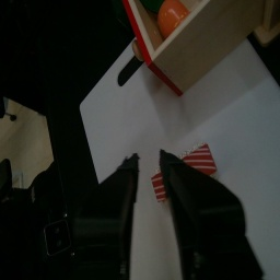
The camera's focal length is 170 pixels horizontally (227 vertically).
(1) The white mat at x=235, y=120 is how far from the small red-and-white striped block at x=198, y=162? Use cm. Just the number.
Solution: 5.6
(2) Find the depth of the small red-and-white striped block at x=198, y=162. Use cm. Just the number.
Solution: 18.8
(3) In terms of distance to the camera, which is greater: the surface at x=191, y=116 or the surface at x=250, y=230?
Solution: surface at x=191, y=116
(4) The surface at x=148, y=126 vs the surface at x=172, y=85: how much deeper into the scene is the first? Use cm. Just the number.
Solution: 4.8
